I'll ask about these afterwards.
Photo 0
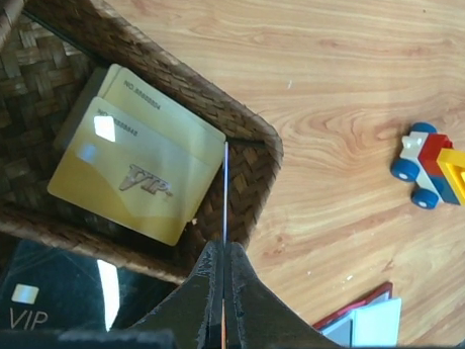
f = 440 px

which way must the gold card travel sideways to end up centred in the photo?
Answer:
right
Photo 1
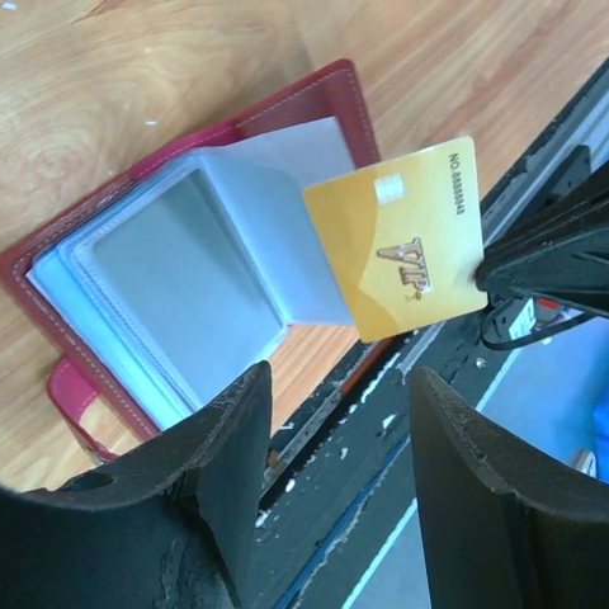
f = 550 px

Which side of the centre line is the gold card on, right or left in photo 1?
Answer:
right
